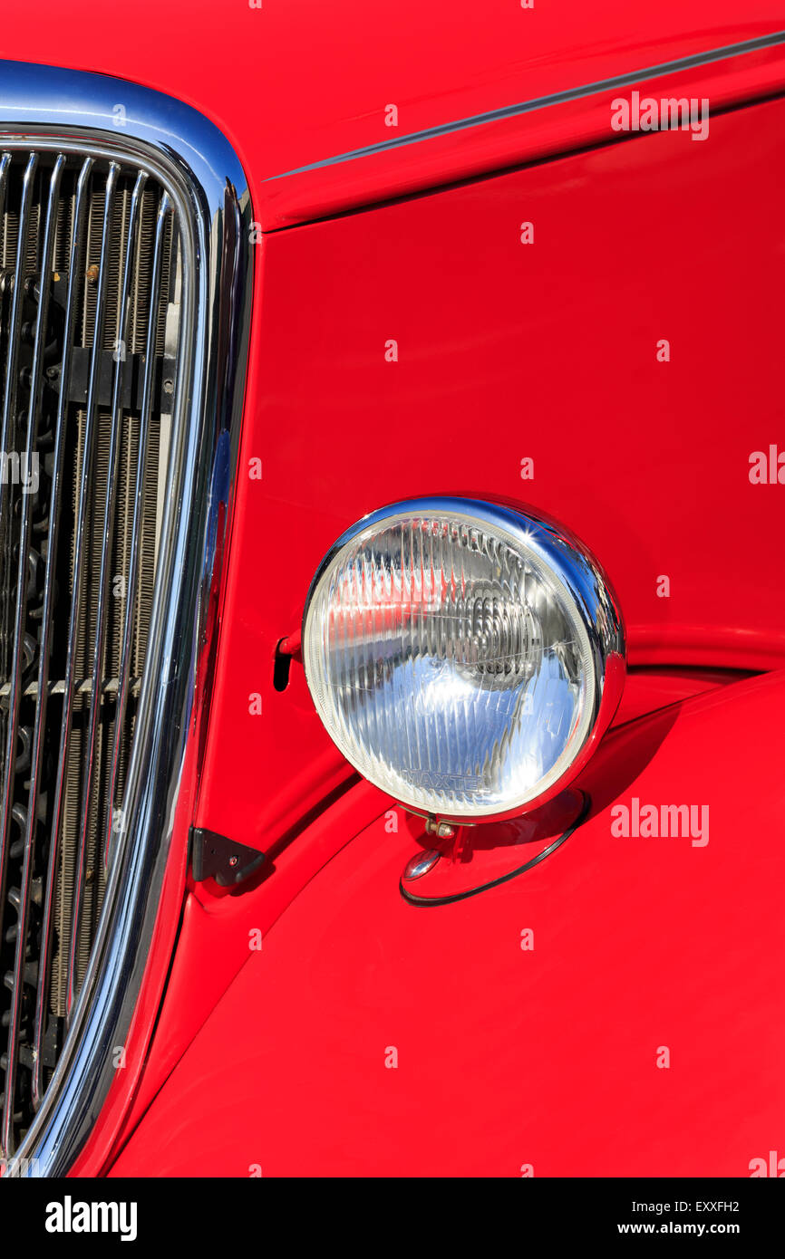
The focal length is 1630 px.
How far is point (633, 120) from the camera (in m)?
1.019
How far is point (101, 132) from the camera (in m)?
0.997
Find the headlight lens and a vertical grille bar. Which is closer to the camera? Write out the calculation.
Headlight lens: at (461, 655), depth ~ 85.6 cm
Vertical grille bar: at (47, 619), depth ~ 103.2 cm
Depths: 85.6 < 103.2
Answer: headlight lens
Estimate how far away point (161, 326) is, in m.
1.012
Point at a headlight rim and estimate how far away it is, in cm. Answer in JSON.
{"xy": [566, 575], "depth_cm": 83.9}
